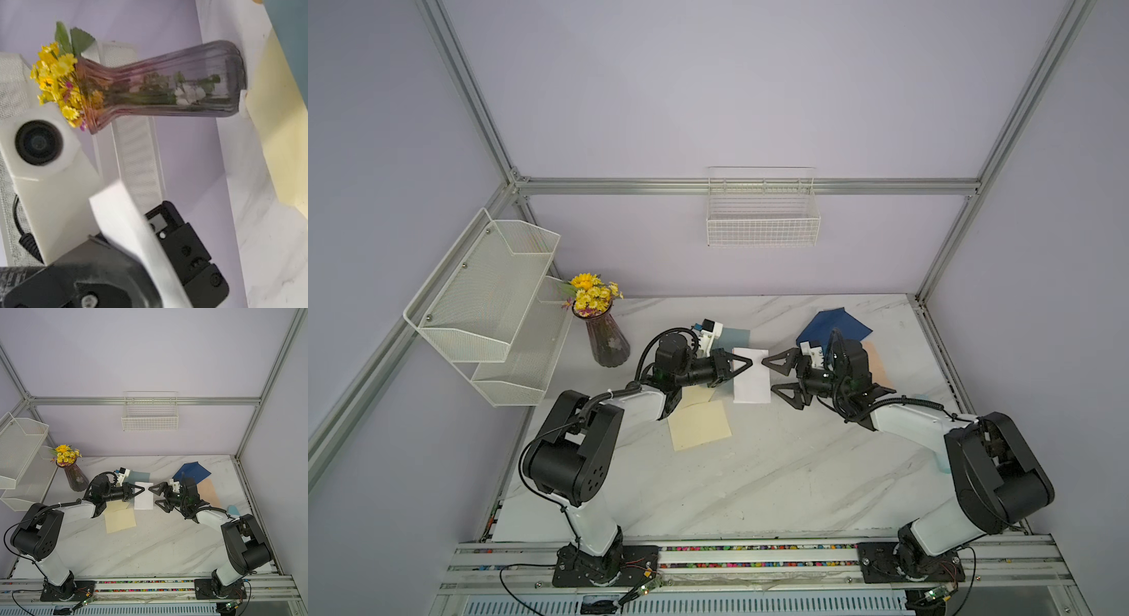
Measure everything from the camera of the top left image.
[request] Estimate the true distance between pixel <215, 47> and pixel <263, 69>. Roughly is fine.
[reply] About 8 inches
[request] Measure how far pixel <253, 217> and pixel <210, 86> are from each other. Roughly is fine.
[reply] About 8 inches
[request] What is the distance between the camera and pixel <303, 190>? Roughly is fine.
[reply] About 14 inches
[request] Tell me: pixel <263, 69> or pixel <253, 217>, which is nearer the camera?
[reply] Pixel <263, 69>
